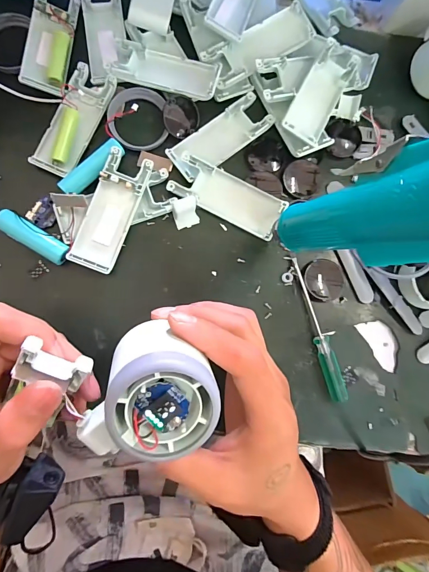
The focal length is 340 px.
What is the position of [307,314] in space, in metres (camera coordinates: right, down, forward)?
(0.082, 0.023, 0.319)

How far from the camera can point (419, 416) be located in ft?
1.068

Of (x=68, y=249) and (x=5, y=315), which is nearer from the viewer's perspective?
(x=5, y=315)

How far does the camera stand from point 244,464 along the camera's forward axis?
0.223 metres

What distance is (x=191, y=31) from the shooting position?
0.303 meters

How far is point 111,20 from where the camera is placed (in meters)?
0.307

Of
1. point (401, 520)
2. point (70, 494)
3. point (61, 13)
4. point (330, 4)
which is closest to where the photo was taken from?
point (61, 13)

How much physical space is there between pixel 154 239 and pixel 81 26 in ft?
0.740

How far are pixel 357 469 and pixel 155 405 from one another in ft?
2.658

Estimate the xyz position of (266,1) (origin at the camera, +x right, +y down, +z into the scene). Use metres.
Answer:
(0.051, -0.282, 0.311)

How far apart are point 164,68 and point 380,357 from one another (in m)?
0.333

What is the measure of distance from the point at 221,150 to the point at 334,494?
2.702 feet

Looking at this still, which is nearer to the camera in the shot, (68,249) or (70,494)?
(68,249)

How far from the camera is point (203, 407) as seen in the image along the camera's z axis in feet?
0.621

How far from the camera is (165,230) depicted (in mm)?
309

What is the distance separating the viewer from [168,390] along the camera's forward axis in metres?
0.183

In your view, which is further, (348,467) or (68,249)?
(348,467)

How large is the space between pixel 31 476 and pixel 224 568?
0.305 meters

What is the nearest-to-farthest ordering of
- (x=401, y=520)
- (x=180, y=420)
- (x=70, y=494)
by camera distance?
(x=180, y=420) → (x=70, y=494) → (x=401, y=520)

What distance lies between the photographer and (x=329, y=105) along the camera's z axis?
318 mm

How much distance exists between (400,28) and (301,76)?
125 millimetres

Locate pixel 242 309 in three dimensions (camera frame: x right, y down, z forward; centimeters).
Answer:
(1.9, 1.5, 25.0)

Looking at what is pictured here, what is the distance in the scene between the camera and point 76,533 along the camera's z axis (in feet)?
1.397
